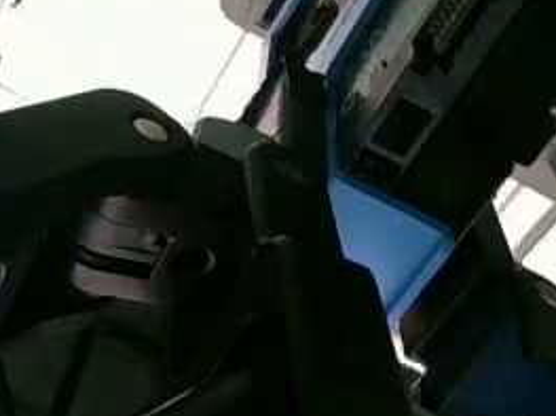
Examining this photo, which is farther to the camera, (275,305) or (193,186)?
(193,186)

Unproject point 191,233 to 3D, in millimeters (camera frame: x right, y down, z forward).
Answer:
(-11, 3, 108)

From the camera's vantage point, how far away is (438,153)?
4.58 inches

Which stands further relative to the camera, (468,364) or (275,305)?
(468,364)

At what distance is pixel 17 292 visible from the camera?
3.98 inches

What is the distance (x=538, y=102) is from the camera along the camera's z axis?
11.1 cm

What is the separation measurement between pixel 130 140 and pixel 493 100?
0.158 ft

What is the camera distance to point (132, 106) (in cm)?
11.0

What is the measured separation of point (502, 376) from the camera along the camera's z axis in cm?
11.1

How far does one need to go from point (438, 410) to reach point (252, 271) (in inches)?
1.86

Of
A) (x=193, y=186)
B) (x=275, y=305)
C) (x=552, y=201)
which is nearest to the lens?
(x=275, y=305)

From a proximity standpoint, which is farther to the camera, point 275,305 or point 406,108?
point 406,108

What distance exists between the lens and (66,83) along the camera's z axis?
0.348 m

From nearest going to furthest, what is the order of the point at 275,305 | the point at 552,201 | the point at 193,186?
the point at 275,305 < the point at 193,186 < the point at 552,201

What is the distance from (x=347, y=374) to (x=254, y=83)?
0.273 meters

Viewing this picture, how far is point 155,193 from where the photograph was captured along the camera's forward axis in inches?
4.12

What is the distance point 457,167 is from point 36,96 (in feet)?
0.880

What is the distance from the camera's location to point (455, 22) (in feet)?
0.373

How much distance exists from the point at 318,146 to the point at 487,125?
25 mm

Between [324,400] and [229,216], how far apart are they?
0.041 metres

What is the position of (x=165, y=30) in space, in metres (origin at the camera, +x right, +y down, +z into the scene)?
(-0.044, -0.070, 0.334)

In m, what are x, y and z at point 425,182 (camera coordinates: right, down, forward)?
(0.021, -0.004, 0.119)

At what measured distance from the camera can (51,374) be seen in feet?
4.540
